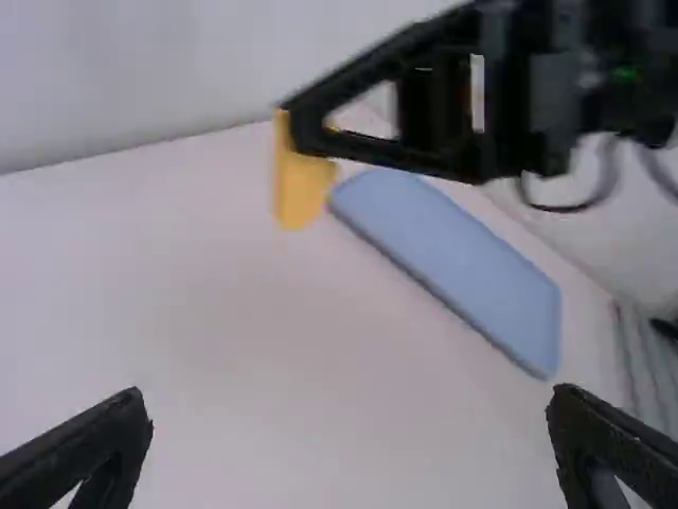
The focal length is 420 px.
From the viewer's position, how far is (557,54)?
0.461ft

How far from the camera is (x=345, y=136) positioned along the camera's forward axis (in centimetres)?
15.9

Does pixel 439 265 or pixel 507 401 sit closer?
pixel 507 401

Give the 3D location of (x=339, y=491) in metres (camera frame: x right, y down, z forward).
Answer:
(-0.006, 0.170, 0.300)

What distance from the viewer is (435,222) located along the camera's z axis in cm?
67.1

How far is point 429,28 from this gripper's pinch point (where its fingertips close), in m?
0.122

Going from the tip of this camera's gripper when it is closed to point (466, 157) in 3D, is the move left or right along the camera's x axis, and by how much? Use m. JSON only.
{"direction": "right", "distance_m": 0.046}

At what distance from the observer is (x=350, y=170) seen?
2.187ft

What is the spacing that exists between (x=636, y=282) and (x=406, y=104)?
830 mm

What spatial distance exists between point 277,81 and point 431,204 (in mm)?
320

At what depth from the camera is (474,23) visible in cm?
13.9

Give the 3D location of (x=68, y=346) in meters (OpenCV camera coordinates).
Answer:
(-0.190, 0.059, 0.278)

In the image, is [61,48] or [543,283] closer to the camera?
[61,48]

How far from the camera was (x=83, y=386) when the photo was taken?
0.871 feet

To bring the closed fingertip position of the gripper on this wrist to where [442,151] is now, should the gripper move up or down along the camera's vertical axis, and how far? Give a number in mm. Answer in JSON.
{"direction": "up", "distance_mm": 76}

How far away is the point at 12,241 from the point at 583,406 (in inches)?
15.01

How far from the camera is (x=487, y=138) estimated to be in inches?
6.18

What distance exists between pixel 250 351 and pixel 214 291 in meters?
0.067

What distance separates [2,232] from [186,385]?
184 millimetres

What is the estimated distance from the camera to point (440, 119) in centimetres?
15.9

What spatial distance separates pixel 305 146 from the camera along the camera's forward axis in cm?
15.9

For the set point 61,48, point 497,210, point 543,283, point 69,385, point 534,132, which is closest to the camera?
point 534,132

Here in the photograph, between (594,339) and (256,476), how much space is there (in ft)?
1.991

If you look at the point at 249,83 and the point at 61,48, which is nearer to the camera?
the point at 61,48

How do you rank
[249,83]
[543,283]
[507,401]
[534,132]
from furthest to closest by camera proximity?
[543,283] > [249,83] > [507,401] > [534,132]

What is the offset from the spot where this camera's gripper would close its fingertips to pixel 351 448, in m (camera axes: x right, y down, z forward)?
(0.002, 0.116, 0.233)

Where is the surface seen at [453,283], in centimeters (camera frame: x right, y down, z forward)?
(14.5, 3.4, 56.7)
